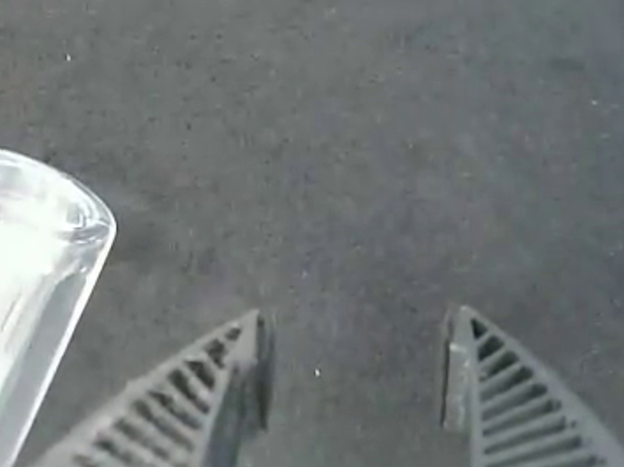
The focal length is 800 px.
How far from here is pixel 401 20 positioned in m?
0.23

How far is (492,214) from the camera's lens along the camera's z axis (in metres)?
0.20

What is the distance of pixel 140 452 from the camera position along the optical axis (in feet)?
0.33

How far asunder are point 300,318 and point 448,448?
45 mm

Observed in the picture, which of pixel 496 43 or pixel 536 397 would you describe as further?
pixel 496 43

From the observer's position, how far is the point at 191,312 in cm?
19.5

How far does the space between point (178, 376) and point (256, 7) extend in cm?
14.5

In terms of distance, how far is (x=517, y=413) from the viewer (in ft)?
0.35

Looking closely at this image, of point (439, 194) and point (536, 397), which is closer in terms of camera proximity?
point (536, 397)

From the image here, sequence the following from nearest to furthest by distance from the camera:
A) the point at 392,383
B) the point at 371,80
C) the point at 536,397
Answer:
the point at 536,397
the point at 392,383
the point at 371,80

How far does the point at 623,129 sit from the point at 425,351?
0.08m

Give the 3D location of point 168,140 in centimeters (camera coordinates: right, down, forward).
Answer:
(-3.9, -2.5, 21.4)

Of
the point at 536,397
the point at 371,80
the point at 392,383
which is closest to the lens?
the point at 536,397

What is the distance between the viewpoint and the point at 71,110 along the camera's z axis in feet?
0.72

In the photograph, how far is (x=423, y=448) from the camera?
17.9 cm

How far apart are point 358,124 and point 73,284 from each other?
84mm

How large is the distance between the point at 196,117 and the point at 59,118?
3.8 cm

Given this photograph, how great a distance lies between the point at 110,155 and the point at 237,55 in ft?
0.15

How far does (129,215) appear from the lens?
8.11 inches

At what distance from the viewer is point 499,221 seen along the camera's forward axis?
20.0 cm

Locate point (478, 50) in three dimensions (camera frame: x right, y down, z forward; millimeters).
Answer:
(47, -52, 222)

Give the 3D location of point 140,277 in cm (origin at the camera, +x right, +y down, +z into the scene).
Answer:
(-4.2, 1.1, 19.9)
